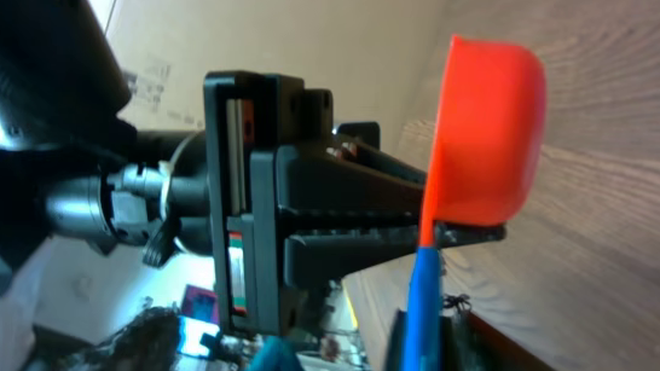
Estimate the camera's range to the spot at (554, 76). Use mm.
443 mm.
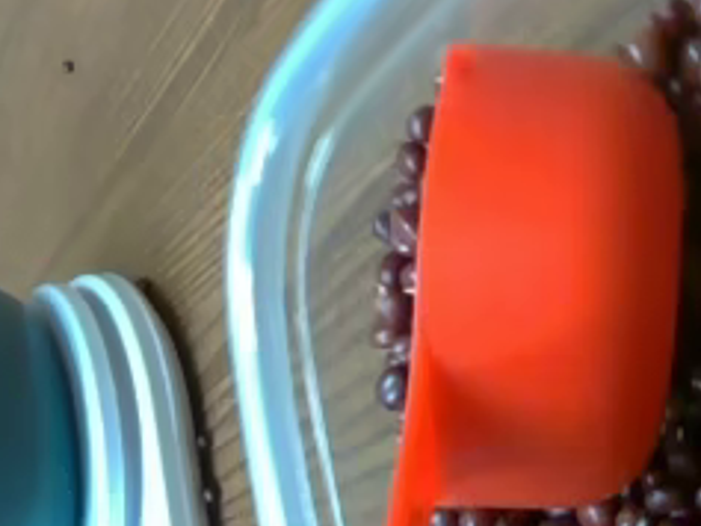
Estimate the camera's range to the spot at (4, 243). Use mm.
625 mm.
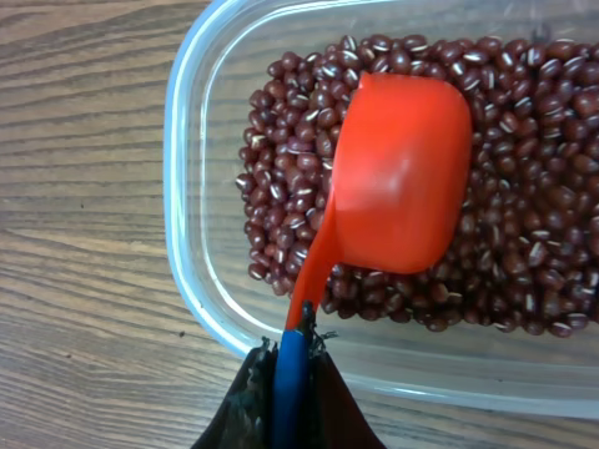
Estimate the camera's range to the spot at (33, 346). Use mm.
237 mm.
